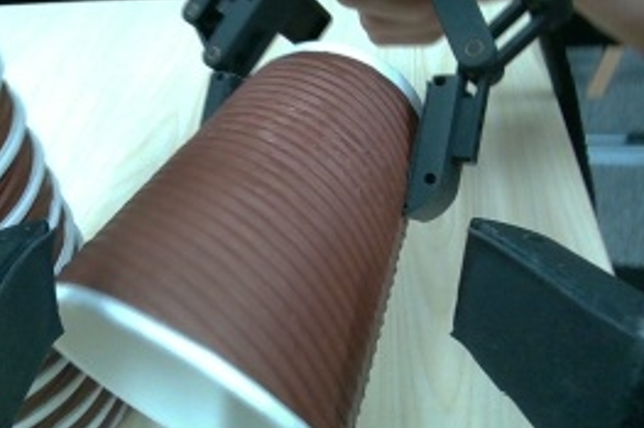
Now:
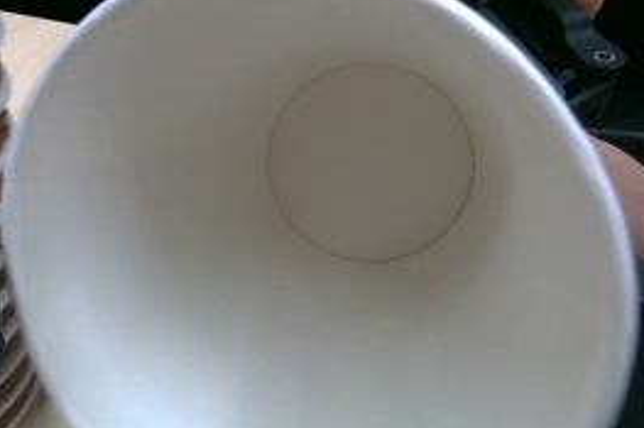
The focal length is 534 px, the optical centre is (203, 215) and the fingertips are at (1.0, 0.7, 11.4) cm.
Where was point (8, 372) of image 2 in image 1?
[94, 395]
